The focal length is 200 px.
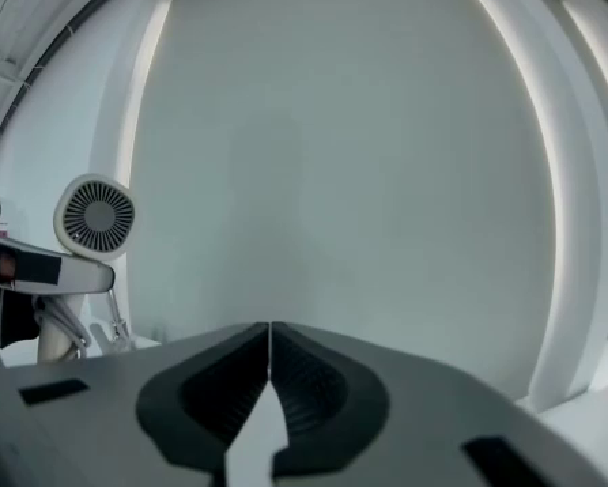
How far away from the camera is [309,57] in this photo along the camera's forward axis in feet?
1.53

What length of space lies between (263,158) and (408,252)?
440mm

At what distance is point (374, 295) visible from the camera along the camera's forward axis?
1.662 feet

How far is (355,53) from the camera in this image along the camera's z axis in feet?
1.49

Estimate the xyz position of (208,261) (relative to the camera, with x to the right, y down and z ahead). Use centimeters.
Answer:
(-26.6, 5.7, 54.2)

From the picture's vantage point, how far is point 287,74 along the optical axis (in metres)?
0.48

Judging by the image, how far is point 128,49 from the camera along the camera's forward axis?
0.42 m

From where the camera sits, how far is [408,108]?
459 mm

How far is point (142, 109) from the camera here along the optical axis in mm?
536

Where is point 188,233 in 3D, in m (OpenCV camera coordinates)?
(-0.338, -0.024, 0.543)

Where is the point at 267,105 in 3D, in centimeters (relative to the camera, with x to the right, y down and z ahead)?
(-9.4, -38.7, 49.1)

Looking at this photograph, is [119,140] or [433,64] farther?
[119,140]

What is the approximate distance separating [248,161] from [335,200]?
25.5 cm

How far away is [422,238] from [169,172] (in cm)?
75.0

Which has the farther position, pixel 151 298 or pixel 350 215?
pixel 151 298

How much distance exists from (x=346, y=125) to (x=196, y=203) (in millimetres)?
469

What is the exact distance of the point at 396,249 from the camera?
0.49 m

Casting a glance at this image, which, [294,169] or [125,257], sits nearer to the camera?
[294,169]

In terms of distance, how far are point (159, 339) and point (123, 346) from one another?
10.20 inches

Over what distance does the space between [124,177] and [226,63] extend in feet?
1.80

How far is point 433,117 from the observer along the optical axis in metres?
0.46
